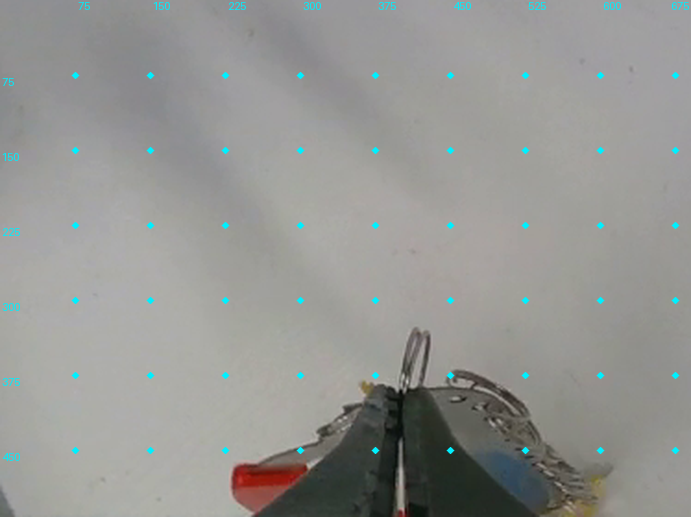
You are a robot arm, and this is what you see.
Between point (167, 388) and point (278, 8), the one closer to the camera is point (167, 388).
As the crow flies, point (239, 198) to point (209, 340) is 0.086 meters.
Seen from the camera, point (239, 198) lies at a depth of 0.427 meters.
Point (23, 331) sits 0.431 meters from the camera.
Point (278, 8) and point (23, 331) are 0.253 meters apart.
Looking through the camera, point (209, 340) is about 0.395 meters away.
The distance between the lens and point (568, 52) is 0.406 meters.
